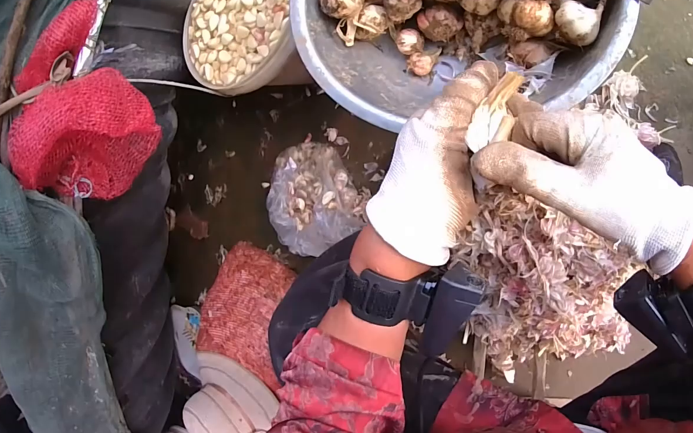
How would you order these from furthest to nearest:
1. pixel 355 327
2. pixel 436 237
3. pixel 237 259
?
pixel 237 259
pixel 355 327
pixel 436 237

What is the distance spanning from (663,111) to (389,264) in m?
0.641

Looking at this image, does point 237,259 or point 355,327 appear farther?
point 237,259

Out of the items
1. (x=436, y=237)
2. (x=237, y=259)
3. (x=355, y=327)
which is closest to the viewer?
(x=436, y=237)

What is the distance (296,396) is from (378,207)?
0.518 feet

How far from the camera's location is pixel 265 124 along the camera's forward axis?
816 mm

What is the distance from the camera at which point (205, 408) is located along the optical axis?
66.3cm

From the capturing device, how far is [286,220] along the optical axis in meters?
0.801

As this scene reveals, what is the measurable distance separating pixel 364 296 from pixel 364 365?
0.054m

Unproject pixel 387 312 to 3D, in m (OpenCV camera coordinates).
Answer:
(0.027, 0.064, 0.236)

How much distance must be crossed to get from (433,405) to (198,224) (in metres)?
0.843

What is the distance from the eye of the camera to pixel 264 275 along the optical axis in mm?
770

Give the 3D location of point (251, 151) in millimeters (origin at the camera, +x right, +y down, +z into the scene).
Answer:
(-238, -158, 853)

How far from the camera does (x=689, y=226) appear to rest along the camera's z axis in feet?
0.430

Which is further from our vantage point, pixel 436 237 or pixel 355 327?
pixel 355 327

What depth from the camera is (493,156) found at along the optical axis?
0.590 feet

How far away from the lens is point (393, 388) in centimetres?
25.5

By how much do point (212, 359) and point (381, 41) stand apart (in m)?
0.700

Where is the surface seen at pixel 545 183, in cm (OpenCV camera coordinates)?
(10.3, -2.0, 16.9)

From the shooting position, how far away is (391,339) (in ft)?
0.839

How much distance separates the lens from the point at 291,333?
0.316 metres

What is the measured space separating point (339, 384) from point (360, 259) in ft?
0.310
